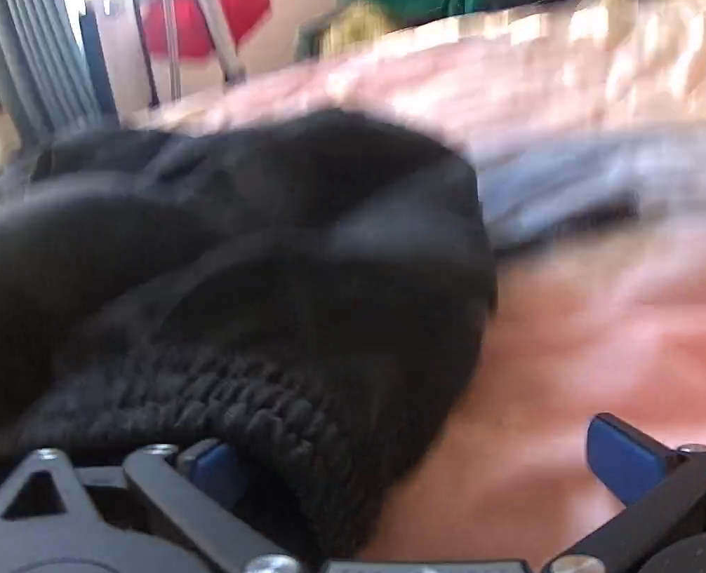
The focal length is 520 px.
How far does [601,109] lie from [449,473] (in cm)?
42.0

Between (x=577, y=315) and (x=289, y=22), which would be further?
(x=289, y=22)

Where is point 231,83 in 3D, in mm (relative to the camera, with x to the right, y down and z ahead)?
(-329, -528, 1274)

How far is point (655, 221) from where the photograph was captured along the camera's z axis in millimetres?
277

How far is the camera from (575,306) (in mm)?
248

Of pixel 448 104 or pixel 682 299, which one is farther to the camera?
pixel 448 104

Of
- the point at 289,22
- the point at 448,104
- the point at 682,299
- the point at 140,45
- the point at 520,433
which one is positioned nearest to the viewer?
the point at 520,433

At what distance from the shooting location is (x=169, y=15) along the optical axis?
116.2 centimetres

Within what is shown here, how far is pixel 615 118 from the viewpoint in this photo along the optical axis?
432 millimetres

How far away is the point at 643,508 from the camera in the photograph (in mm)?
64

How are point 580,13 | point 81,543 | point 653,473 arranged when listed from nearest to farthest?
point 81,543 < point 653,473 < point 580,13

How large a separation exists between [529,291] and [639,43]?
0.52 meters

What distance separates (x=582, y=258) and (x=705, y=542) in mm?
244

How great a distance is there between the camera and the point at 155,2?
1.27 meters

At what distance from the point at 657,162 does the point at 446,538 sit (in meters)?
0.33

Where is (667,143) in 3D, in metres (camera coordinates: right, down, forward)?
(0.255, -0.122, 0.363)

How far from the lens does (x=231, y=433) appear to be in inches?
4.56

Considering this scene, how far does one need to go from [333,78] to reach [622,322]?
560 mm

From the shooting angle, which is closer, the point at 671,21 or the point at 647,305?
the point at 647,305

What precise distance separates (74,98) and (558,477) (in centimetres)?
206.7

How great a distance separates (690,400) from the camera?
173mm

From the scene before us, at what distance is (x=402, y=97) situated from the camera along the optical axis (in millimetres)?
582

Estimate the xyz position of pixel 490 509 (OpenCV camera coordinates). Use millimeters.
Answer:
(46, 77, 164)
